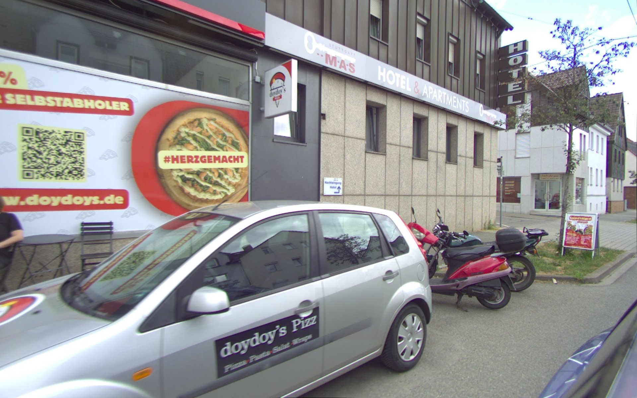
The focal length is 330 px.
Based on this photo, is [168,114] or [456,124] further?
[456,124]

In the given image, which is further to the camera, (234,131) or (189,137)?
(234,131)

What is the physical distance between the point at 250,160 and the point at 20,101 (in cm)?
349

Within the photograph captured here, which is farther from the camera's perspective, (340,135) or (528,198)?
(528,198)

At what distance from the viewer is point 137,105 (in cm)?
528

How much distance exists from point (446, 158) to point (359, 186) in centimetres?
512

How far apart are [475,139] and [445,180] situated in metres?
2.69

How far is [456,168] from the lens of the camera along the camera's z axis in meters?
11.7

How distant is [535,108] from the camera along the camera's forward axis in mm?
9190

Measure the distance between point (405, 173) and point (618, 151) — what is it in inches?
1403

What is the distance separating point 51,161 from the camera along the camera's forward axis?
460 centimetres

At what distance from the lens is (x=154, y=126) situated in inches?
214

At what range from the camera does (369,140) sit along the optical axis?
9632 mm

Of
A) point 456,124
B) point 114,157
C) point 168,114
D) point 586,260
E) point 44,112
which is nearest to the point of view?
point 44,112

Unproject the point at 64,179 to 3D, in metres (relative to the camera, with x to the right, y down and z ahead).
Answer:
(-3.55, -0.22, 4.70)

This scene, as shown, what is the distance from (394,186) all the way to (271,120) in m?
4.33

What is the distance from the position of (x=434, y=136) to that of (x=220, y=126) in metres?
7.35

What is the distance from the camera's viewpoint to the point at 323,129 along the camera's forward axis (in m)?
7.70

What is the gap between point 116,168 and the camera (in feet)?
17.1

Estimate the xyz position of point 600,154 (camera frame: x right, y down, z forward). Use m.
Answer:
(23.63, -3.23, 27.22)

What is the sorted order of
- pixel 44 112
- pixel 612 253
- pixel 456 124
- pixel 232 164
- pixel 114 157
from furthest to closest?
pixel 456 124, pixel 612 253, pixel 232 164, pixel 114 157, pixel 44 112

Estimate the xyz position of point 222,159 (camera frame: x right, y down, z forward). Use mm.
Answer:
(-1736, -655, 6228)

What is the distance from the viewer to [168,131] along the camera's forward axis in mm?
5588
